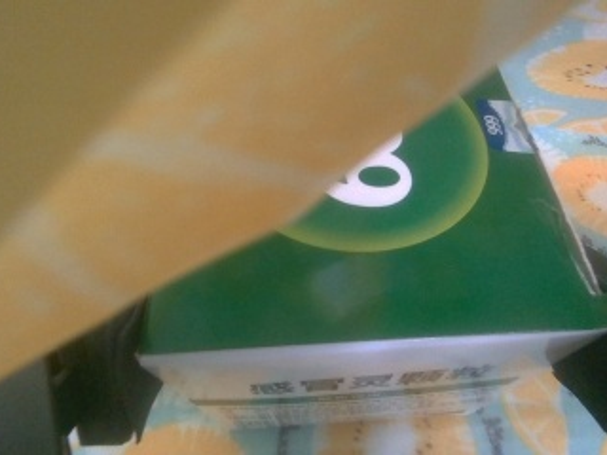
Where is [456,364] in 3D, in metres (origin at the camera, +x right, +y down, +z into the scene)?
(0.023, 0.021, 0.061)

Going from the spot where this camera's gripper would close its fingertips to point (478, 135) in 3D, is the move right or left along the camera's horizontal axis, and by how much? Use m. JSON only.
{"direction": "right", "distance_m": 0.018}

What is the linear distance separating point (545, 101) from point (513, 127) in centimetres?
15.8

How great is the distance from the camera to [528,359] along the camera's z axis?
6.3 cm

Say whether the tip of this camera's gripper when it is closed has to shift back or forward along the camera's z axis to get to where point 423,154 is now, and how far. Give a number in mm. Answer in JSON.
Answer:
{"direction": "back", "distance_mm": 42}

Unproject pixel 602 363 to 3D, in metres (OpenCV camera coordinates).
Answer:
(0.048, 0.022, 0.064)

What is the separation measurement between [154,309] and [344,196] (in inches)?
1.30

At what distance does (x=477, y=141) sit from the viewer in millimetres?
72

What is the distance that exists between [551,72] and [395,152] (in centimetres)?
19.5

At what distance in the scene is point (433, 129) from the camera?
0.07m

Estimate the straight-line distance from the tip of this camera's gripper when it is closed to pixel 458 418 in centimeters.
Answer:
5.6

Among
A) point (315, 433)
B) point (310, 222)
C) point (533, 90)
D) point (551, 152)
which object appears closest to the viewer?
point (310, 222)

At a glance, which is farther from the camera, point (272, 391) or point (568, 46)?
point (568, 46)

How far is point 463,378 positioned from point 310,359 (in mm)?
31

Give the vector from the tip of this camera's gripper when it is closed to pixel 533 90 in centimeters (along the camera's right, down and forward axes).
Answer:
(10.5, -7.7, 9.4)

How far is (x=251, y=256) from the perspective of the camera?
0.06 metres

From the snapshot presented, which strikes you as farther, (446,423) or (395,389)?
(446,423)

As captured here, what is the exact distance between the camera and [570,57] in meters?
0.22

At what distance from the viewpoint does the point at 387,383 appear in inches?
2.67

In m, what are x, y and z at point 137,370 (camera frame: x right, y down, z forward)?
(-0.025, 0.022, 0.063)

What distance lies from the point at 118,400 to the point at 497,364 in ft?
0.19

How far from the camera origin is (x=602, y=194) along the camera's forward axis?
0.17 metres

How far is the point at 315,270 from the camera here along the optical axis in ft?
0.19

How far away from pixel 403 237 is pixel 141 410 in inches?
1.98

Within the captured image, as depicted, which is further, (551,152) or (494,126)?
(551,152)

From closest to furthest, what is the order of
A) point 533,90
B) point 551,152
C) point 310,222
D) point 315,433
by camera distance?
point 310,222
point 315,433
point 551,152
point 533,90

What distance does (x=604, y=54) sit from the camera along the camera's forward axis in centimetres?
22.2
